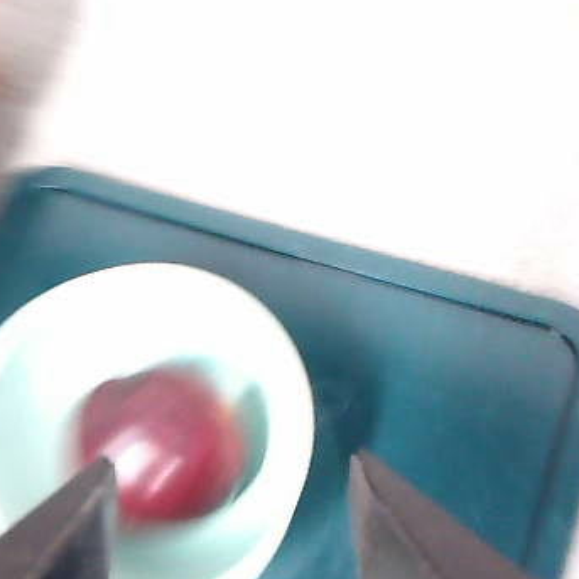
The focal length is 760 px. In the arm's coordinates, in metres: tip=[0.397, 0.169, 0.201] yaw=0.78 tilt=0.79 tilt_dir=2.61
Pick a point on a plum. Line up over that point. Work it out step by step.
Plum: pixel (169, 436)
Where the gripper would land: (346, 554)
Gap right in the image ≈ -0.048 m
Gap up in the image ≈ 0.032 m
Image right, in the arm's axes = (cos(yaw), sin(yaw)) = (cos(0.78), sin(0.78)) = (0.711, 0.703)
Image up, in the arm's axes = (-sin(yaw), cos(yaw)) = (-0.703, 0.711)
Move = gap right · image right + gap up · image up = -0.048 · (0.711, 0.703) + 0.032 · (-0.703, 0.711) = (-0.057, -0.011) m
New position = tip + move = (0.397, 0.169) + (-0.057, -0.011) = (0.340, 0.158) m
Length of the move = √((-0.057)² + (-0.011)²) = 0.058 m
Already lined up (within 0.02 m)? 0.058 ≥ 0.02, so no
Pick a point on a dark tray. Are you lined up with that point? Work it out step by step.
Dark tray: pixel (470, 380)
Where the gripper would land: (346, 554)
Gap right in the image ≈ 0.050 m
Gap up in the image ≈ 0.062 m
Image right, in the arm's axes = (cos(yaw), sin(yaw)) = (cos(0.78), sin(0.78)) = (0.711, 0.703)
Image up, in the arm's axes = (-sin(yaw), cos(yaw)) = (-0.703, 0.711)
Move = gap right · image right + gap up · image up = 0.050 · (0.711, 0.703) + 0.062 · (-0.703, 0.711) = (-0.008, 0.079) m
New position = tip + move = (0.397, 0.169) + (-0.008, 0.079) = (0.389, 0.248) m
Length of the move = √((-0.008)² + 0.079²) = 0.079 m
Lined up (within 0.02 m)? 0.079 ≥ 0.02, so no
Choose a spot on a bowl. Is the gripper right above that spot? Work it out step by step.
Bowl: pixel (120, 321)
Where the gripper would land: (346, 554)
Gap right in the image ≈ -0.073 m
Gap up in the image ≈ 0.078 m
Image right, in the arm's axes = (cos(yaw), sin(yaw)) = (cos(0.78), sin(0.78)) = (0.711, 0.703)
Image up, in the arm's axes = (-sin(yaw), cos(yaw)) = (-0.703, 0.711)
Move = gap right · image right + gap up · image up = -0.073 · (0.711, 0.703) + 0.078 · (-0.703, 0.711) = (-0.107, 0.004) m
New position = tip + move = (0.397, 0.169) + (-0.107, 0.004) = (0.290, 0.173) m
Length of the move = √((-0.107)² + 0.004²) = 0.107 m
Lined up (within 0.02 m)? 0.107 ≥ 0.02, so no
